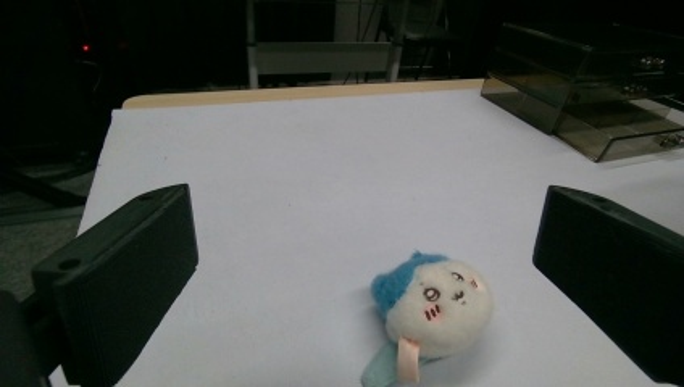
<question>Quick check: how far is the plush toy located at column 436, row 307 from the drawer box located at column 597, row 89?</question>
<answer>39.4 cm</answer>
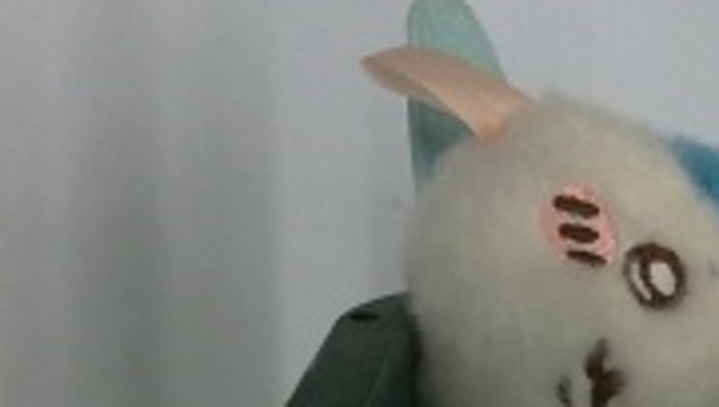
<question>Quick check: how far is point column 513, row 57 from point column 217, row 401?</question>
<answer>10.5 cm</answer>
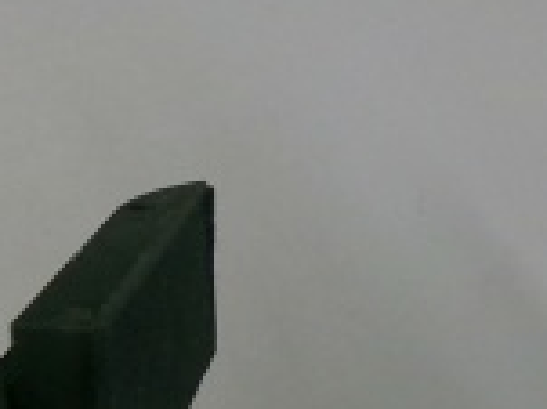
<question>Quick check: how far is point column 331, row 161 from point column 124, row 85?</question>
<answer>6.4 cm</answer>
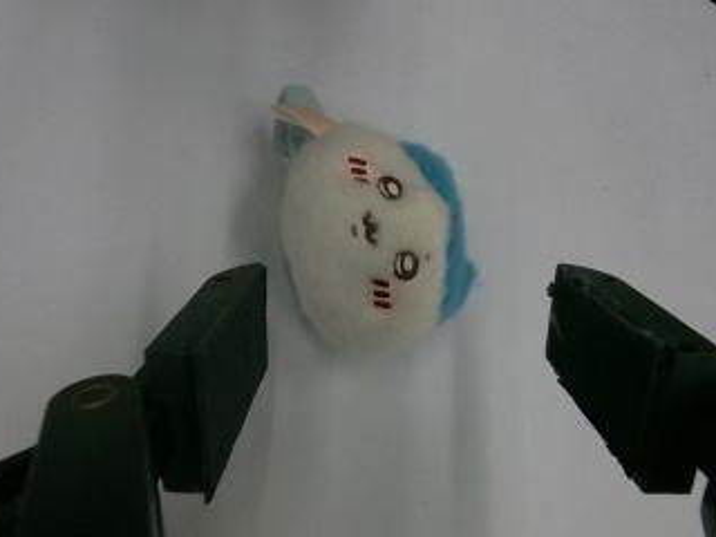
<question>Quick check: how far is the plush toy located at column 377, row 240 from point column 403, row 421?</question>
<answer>6.5 cm</answer>
